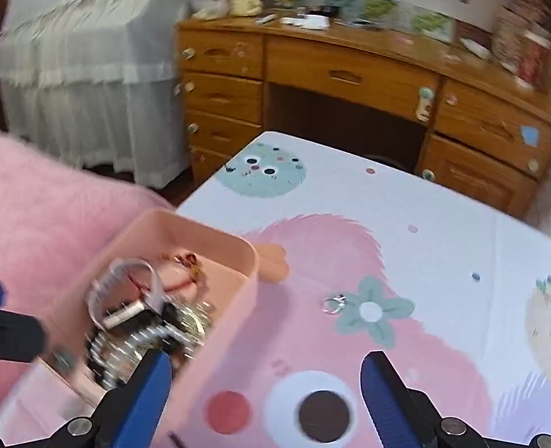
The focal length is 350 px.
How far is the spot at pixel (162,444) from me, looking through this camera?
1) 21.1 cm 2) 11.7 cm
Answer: 1) 21.1 cm
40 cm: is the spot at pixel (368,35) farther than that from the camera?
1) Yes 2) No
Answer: 1) Yes
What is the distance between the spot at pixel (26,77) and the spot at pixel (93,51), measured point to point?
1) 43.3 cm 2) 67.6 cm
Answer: 2) 67.6 cm
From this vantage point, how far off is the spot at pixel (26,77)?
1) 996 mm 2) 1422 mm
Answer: 2) 1422 mm
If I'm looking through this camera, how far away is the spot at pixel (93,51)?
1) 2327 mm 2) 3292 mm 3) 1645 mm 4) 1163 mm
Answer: 4) 1163 mm
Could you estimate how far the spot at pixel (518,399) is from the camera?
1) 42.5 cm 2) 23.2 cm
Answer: 2) 23.2 cm
